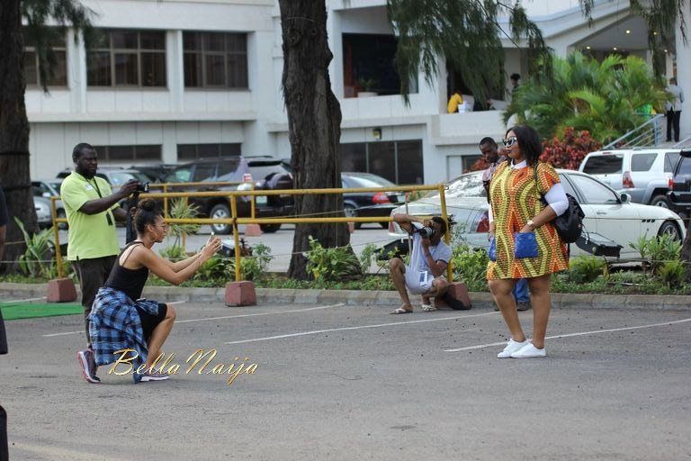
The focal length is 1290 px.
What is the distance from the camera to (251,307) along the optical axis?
51.0ft

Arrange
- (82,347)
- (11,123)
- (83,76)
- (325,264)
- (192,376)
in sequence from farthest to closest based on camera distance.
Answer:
(83,76)
(11,123)
(325,264)
(82,347)
(192,376)

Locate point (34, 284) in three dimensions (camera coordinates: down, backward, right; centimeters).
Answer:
(77, -1831, -441)

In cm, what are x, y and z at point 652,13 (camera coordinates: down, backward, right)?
(-238, -1415, 336)

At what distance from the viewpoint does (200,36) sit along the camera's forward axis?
47875 mm

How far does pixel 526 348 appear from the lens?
10.2 metres

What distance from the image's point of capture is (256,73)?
48.5 metres

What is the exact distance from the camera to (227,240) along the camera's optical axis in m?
18.5

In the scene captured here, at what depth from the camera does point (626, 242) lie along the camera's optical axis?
57.0ft

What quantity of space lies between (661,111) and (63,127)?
69.4 feet

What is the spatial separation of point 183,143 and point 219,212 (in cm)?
1652

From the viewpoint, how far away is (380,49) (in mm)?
46156

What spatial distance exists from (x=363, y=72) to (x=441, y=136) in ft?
19.6

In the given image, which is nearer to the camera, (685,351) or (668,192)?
(685,351)

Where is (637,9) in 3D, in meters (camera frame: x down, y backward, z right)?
(-2.47, -14.48, 3.27)

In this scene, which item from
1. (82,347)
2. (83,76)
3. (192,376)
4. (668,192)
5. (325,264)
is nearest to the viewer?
(192,376)

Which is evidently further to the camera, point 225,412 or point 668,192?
point 668,192

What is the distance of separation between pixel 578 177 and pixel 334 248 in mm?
3998

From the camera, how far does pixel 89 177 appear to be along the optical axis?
11.4 m

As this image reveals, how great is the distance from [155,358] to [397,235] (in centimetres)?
861

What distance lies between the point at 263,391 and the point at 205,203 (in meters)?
23.0

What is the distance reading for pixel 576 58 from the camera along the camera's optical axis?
111 feet

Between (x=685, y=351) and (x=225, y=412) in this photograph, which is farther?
(x=685, y=351)
